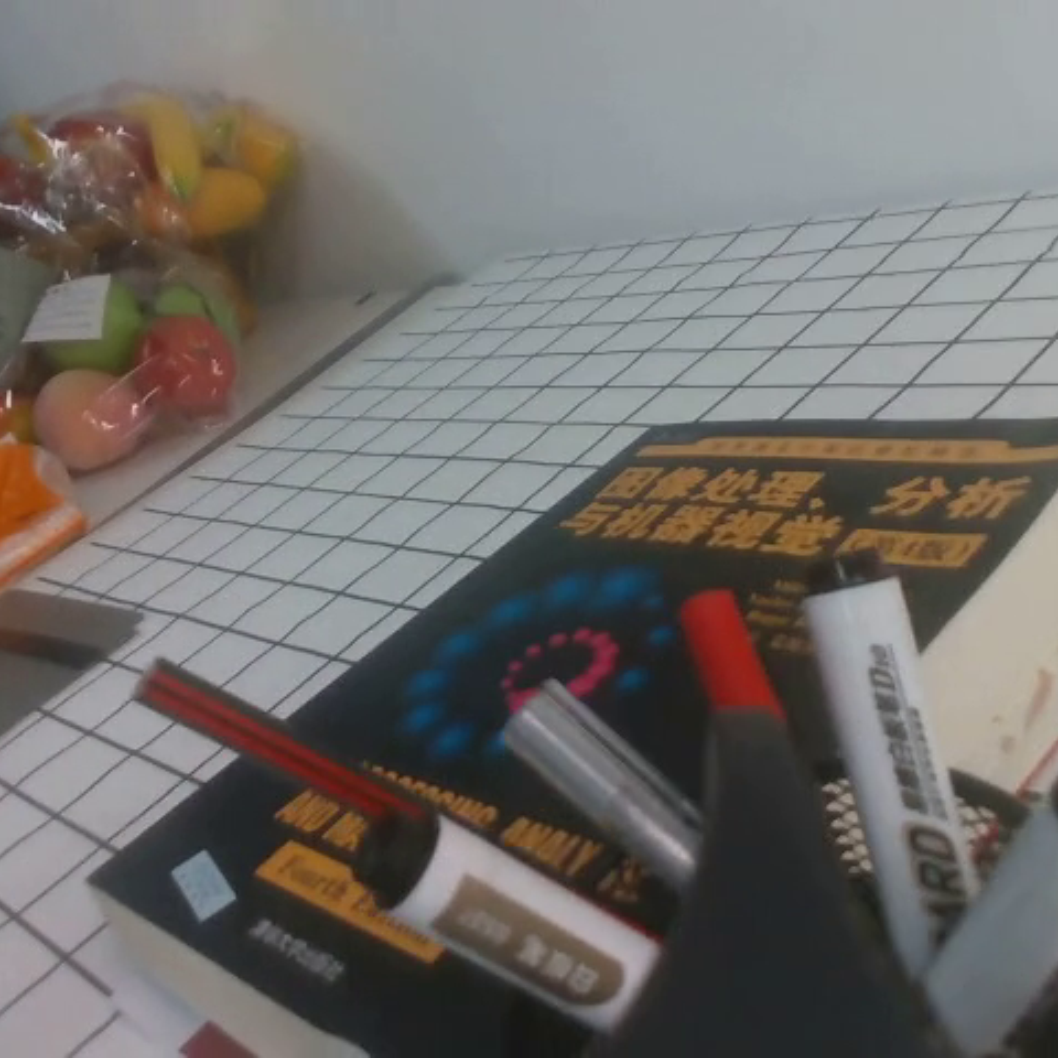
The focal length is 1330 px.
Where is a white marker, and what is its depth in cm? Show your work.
Position in the image: (856, 611)
Endpoints: (849, 773), (934, 751)
Apparent size = sqrt((934 - 849)**2 + (773 - 751)**2) = 88 px
Physical size ~ 1.3 cm
Distance from the camera = focal length * physical size / apparent size = 1330 * 1.3 / 88 = 19.6 cm
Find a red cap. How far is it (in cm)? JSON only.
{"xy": [719, 638], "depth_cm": 21.3}
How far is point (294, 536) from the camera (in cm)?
71.8
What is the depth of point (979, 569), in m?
0.34
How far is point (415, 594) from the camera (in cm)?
59.8
